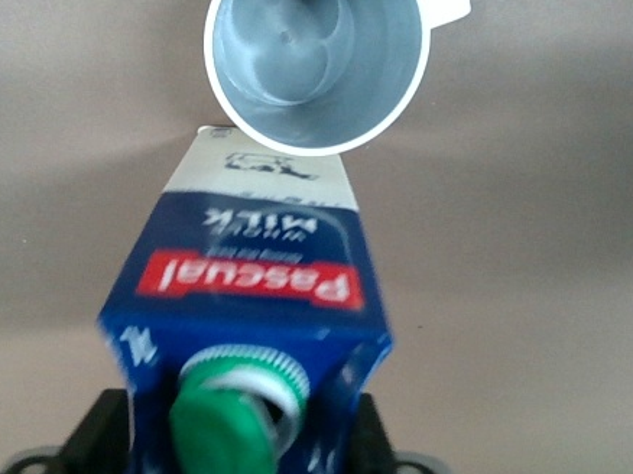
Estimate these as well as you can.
excess range of the surface at [597, 370] relative to the surface at [140, 301] (centimetres) = 28
farther from camera (the surface at [382, 265] vs the milk carton located at [246, 335]) = surface at [382, 265]
the surface at [392, 464] depth (from camera) (centimetres) = 12
camera range to the surface at [3, 390] (centimetres) = 33
the surface at [590, 143] distance to camera (centimetres) = 34
real distance the milk carton located at [246, 335] to the surface at [590, 143] (centimetres) = 29
